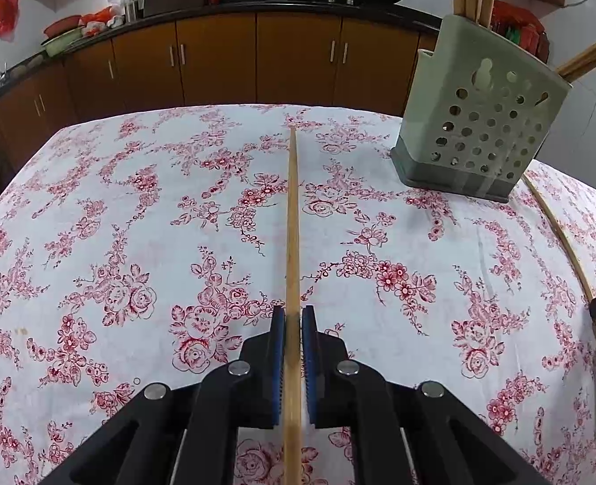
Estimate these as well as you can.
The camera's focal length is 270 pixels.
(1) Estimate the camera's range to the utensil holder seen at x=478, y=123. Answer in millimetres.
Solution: about 157 mm
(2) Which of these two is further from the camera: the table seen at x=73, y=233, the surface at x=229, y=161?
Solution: the surface at x=229, y=161
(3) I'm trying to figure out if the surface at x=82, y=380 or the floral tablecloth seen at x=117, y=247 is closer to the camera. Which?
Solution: the surface at x=82, y=380
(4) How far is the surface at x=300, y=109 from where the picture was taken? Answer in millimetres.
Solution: about 278 mm
